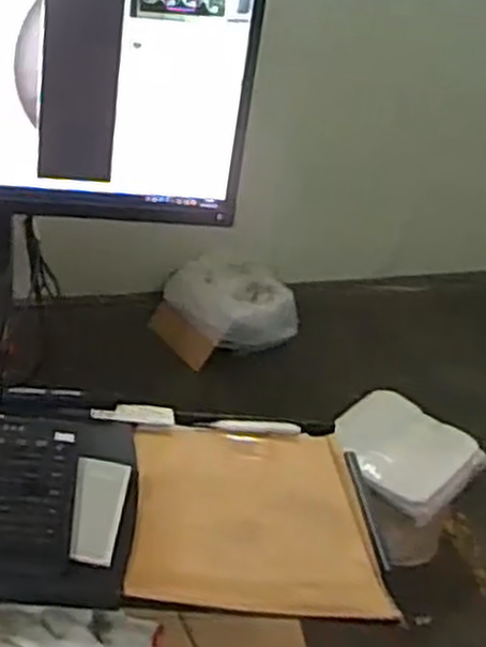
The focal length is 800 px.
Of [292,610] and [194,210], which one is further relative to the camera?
[194,210]

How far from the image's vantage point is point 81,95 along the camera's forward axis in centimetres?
68.3

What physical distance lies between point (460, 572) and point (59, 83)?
1433mm

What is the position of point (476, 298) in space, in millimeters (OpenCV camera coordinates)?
(724, -91, 2688)

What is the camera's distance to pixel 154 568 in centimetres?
65.3

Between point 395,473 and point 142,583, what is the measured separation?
3.757ft

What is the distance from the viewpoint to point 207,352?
2293 millimetres

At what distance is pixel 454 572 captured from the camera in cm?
178.3

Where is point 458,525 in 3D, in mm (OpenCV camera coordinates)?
(438, 412, 1837)

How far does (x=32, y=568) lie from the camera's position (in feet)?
2.07

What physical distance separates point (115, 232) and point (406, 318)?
1056 mm

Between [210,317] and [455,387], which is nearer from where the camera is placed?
[210,317]

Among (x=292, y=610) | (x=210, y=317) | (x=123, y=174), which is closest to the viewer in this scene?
(x=292, y=610)

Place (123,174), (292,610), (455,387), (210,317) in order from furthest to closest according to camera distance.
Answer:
(455,387) → (210,317) → (123,174) → (292,610)

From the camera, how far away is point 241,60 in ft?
2.30

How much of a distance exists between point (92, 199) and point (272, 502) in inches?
12.65

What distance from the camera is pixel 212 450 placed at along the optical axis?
77.8cm

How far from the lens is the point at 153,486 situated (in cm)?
72.3

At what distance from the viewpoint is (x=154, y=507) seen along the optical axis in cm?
70.2

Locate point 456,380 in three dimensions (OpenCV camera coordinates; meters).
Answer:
(0.667, 0.167, 2.747)

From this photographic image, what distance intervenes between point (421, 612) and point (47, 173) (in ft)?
4.54

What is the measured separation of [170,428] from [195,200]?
0.22 m
